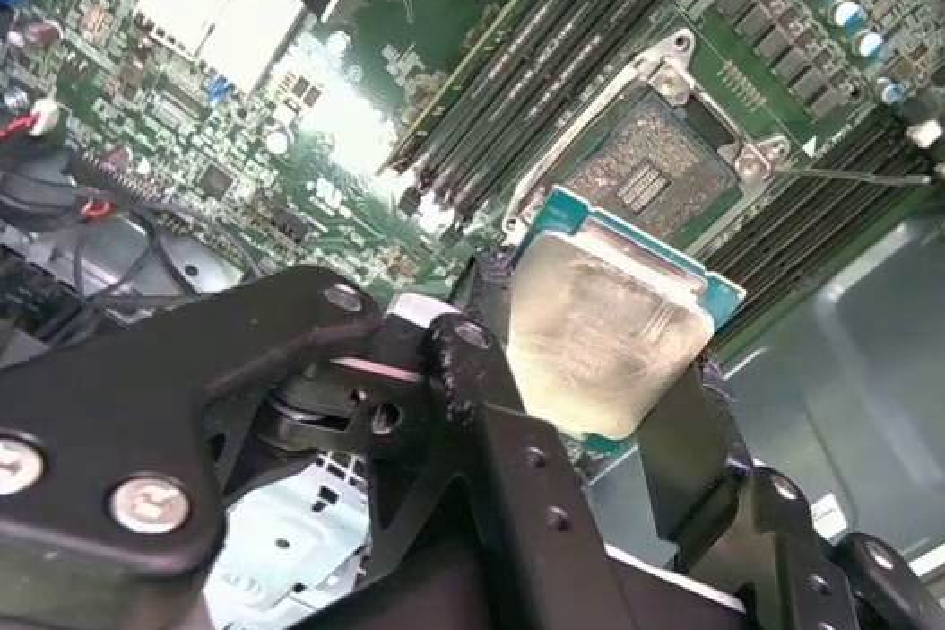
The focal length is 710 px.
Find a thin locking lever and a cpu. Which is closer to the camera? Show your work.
Thin locking lever: at (850, 175), depth ~ 28.1 cm
Cpu: at (608, 345), depth ~ 14.7 cm
Comparison: 14.7 < 28.1
Answer: cpu
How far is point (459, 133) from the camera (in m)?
0.272
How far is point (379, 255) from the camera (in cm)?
30.6
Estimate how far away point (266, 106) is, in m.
0.270
